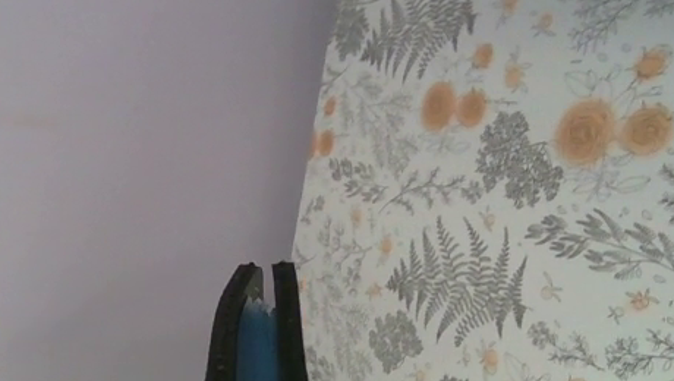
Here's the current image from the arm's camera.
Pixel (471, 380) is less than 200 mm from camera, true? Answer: nope
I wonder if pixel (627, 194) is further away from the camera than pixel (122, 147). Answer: nope
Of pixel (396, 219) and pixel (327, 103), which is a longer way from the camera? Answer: pixel (327, 103)
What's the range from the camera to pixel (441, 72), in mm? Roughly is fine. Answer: 545
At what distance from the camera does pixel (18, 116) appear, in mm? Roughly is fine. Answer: 593
